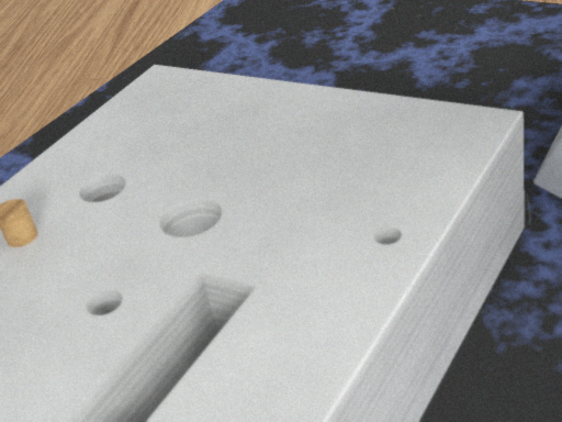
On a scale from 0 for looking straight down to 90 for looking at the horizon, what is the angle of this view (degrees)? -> about 55°
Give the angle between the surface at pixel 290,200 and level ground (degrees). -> about 0°
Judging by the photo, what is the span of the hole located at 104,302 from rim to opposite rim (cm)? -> about 1 cm
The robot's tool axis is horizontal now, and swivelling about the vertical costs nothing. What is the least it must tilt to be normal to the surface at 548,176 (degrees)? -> about 0°
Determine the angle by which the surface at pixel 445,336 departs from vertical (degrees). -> about 0°
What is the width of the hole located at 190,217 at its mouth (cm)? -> about 2 cm
